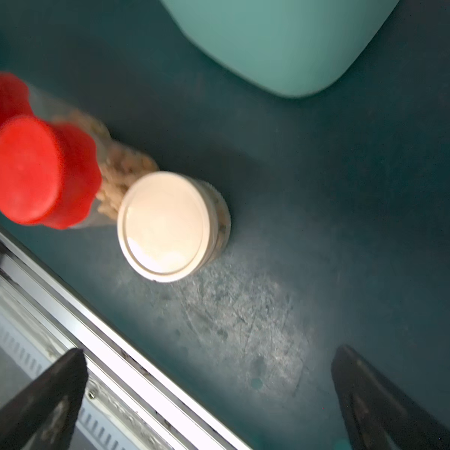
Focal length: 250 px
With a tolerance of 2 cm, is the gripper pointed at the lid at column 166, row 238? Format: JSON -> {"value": false}
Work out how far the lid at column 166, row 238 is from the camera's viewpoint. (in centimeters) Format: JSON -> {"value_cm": 20}
